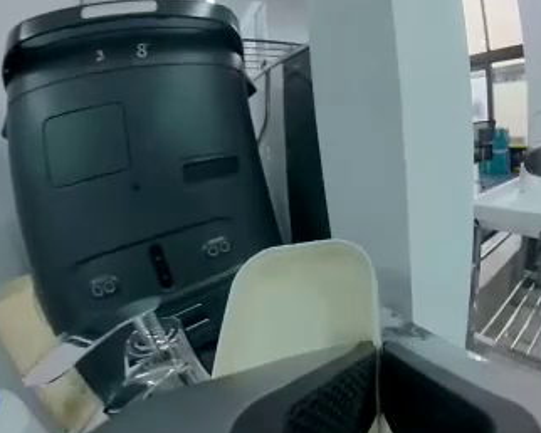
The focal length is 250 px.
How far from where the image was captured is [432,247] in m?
0.353

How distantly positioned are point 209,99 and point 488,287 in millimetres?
1320

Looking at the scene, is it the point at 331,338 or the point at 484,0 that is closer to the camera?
the point at 331,338

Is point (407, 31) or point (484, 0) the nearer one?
point (407, 31)

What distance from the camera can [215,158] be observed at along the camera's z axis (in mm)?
553

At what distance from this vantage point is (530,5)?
76.40 inches

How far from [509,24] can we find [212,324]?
6285 millimetres

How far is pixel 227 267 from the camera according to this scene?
1.914ft

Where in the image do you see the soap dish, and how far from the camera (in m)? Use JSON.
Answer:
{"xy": [298, 304], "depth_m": 0.137}

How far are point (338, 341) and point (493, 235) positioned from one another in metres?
0.846

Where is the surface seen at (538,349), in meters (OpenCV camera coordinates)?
(1.041, 0.600, 0.579)

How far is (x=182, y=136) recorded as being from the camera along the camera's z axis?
51.7 cm

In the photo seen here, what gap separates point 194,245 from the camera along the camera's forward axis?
1.805ft

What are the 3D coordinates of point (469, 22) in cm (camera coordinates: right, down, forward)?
(379.8, -435.9, 345.8)

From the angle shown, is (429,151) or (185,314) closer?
(429,151)

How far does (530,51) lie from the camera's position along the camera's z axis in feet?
7.403

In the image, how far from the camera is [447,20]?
287 mm

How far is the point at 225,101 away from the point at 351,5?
32.7 cm
